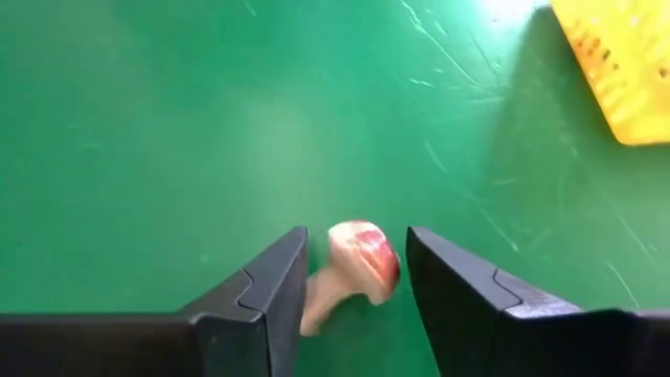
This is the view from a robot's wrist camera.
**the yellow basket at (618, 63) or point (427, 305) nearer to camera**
Point (427, 305) is nearer.

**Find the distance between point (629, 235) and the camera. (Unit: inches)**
It's roughly 4.7 in from the lens.

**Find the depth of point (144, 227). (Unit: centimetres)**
12.2 cm from the camera.

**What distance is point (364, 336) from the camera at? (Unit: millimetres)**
107 mm.

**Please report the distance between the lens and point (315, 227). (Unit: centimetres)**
Somewhere near 12.1 cm.

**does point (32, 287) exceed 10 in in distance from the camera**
No

